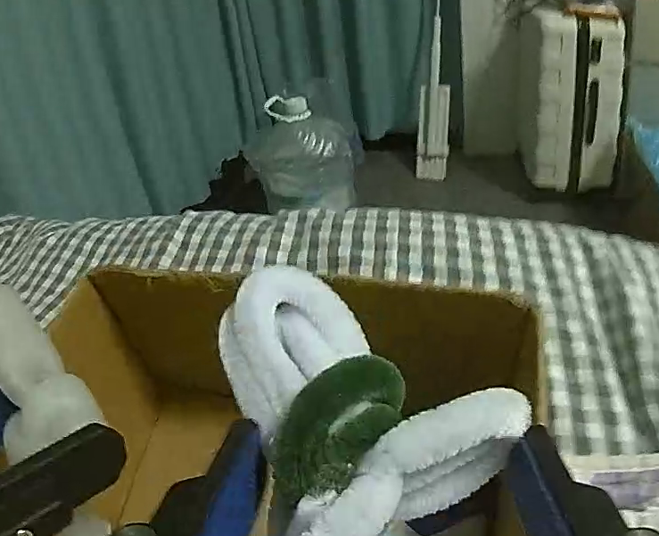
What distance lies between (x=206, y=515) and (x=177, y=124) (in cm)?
182.2

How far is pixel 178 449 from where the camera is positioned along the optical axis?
0.300 m

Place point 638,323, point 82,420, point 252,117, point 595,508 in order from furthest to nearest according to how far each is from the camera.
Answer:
point 252,117
point 638,323
point 82,420
point 595,508

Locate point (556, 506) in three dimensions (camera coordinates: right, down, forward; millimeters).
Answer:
(38, 40, 81)

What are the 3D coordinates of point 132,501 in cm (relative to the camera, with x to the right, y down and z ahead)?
(-11.5, 13.0, 27.8)

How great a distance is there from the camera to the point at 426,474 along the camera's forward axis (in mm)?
109

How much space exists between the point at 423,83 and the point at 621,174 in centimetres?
80.9

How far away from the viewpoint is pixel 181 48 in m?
1.729

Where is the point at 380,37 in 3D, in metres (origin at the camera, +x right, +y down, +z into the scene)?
(0.176, -0.871, 1.948)

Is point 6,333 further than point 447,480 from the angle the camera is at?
Yes

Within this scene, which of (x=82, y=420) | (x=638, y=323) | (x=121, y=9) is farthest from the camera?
(x=121, y=9)

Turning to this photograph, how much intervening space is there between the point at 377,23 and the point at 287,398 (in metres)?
2.037

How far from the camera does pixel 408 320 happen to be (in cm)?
23.2

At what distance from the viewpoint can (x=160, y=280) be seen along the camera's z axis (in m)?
0.249

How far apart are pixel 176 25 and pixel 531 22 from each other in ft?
3.748

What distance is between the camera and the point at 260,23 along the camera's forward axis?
1981 millimetres

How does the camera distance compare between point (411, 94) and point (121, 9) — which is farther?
point (411, 94)

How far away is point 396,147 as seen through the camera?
217.8 cm

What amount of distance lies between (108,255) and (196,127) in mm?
1494

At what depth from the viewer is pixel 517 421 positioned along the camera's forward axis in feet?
0.340

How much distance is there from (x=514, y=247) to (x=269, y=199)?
127.2cm

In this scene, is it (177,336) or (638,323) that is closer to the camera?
(177,336)

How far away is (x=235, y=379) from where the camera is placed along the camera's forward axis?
4.88 inches
